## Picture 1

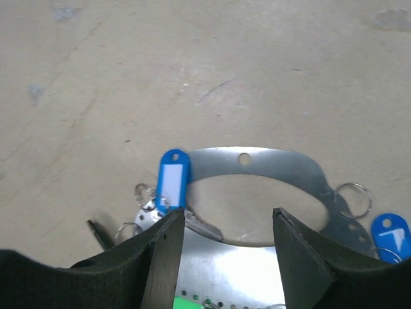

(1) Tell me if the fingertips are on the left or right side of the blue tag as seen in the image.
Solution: left
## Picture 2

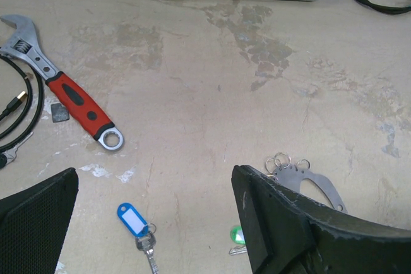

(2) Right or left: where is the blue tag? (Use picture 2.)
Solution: left
